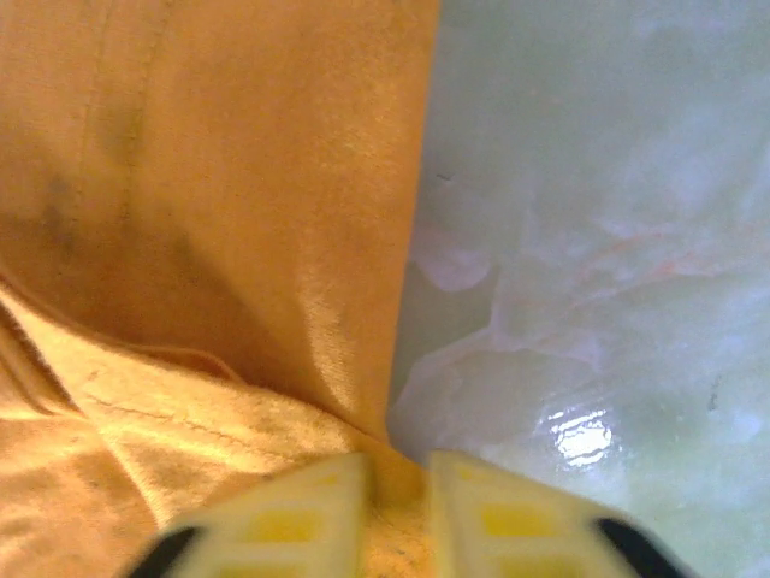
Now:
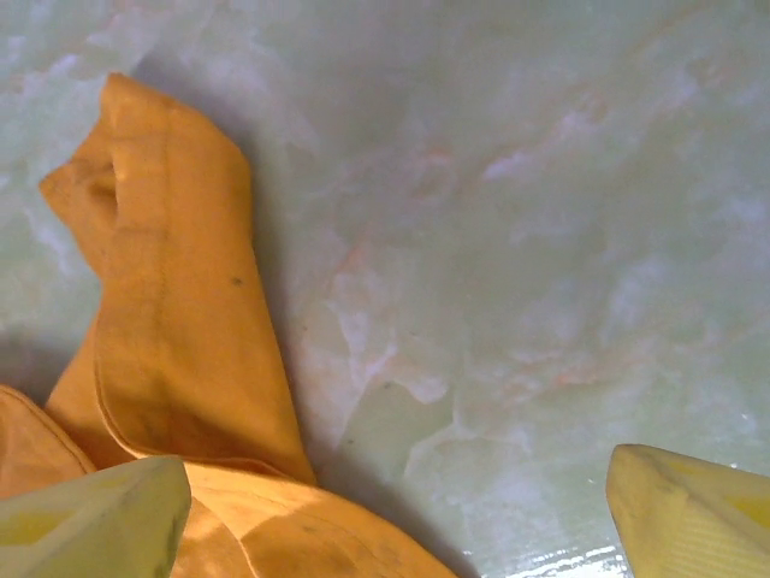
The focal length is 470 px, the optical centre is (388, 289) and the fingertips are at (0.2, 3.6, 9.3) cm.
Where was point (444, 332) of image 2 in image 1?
[497, 178]
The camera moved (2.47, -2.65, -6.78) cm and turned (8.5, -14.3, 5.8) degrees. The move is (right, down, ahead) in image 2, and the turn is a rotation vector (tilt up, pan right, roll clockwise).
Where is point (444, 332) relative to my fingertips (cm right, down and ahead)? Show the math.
In image 1: (497, 178)
Lens distortion: small
With the camera's turn undone = (497, 178) rotated by (-8.5, 14.3, -5.8) degrees = (617, 226)
Parallax in x = 617 - 444 = 173 px
Pixels from centre = 617 - 388 = 229 px
Depth = (focal length × move right - pixels from centre × move ahead) / parallax = (470 × 2.47 - 229 × (-6.78)) / 173 = (1160.9 - (-1552.62)) / 173 = 2713.52 / 173 = 15.7 cm
Right of the camera = (x - centre x) × depth / focal length = (444 - 388) × 15.7 / 470 = 1.9 cm
Down from the camera = (y - centre y) × depth / focal length = (332 - 289) × 15.7 / 470 = 1.4 cm
Offset = (right, down, depth) - fingertips = (1.9, 1.4, 15.7) - (0.2, 3.6, 9.3) = (1.7, -2.2, 6.4) cm
Would the fingertips close on that exact spot? no
